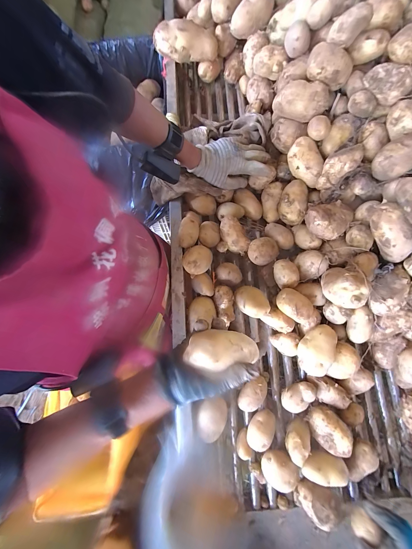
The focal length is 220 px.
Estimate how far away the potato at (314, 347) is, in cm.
41.7
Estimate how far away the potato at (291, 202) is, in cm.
47.9
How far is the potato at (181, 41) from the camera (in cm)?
54.5
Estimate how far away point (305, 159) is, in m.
0.439
